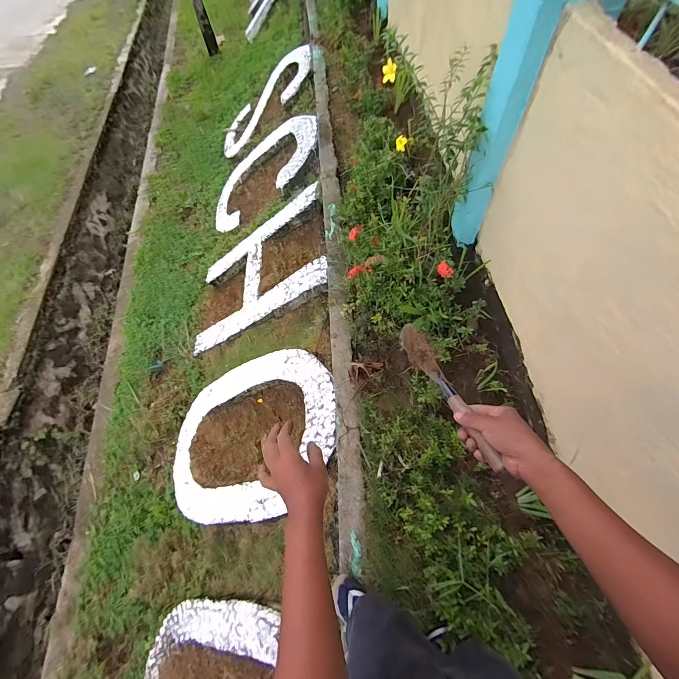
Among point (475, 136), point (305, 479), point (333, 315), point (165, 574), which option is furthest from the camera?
point (165, 574)

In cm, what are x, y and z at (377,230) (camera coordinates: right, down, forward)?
(17.6, -50.0, 156.1)

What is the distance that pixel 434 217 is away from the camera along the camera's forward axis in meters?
1.44

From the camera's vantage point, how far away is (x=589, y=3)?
2.822 ft

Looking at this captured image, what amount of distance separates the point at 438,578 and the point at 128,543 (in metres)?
2.12

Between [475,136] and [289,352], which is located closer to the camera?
[475,136]

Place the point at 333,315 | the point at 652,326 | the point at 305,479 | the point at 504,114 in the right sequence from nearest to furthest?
the point at 305,479, the point at 652,326, the point at 504,114, the point at 333,315

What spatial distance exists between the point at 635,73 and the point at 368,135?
1567 millimetres

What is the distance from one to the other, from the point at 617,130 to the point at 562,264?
1.128 ft

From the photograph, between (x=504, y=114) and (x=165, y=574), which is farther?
(x=165, y=574)

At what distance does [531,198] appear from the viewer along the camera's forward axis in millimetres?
1123

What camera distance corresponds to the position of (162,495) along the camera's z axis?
234.9 centimetres

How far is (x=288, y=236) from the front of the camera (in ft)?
7.92

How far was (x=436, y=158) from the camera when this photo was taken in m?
1.35

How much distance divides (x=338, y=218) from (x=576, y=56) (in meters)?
1.19

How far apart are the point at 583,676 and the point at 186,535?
198.6 cm

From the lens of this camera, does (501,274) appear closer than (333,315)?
Yes

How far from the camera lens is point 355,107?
8.107 feet

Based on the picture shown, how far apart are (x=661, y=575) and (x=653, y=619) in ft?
0.12

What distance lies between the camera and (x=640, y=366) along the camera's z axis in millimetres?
742

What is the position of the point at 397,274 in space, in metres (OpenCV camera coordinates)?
(0.242, -0.271, 1.406)

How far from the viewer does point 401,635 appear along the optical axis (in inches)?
21.69

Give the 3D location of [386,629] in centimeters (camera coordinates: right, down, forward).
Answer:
(7.7, 47.3, 55.5)
